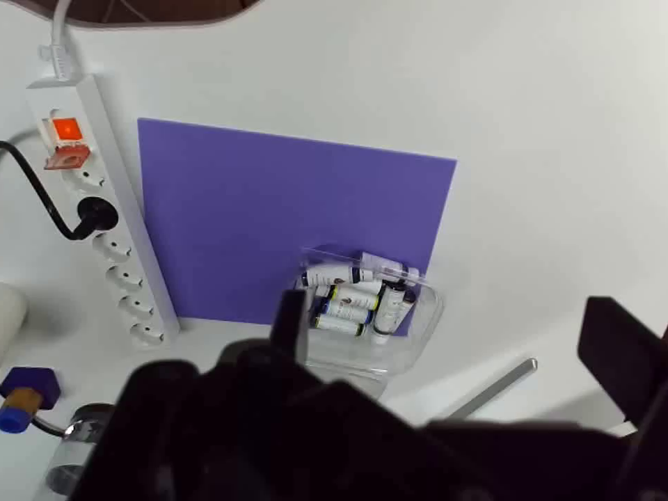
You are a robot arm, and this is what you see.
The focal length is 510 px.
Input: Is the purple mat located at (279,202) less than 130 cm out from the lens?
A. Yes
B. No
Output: A
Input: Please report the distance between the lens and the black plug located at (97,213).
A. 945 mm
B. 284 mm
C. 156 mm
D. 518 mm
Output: D
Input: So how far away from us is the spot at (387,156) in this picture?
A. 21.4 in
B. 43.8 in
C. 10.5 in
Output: A
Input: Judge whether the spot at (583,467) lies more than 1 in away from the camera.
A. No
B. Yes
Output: B
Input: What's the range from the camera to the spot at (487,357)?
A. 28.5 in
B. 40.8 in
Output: A
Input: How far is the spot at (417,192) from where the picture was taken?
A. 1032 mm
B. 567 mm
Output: B
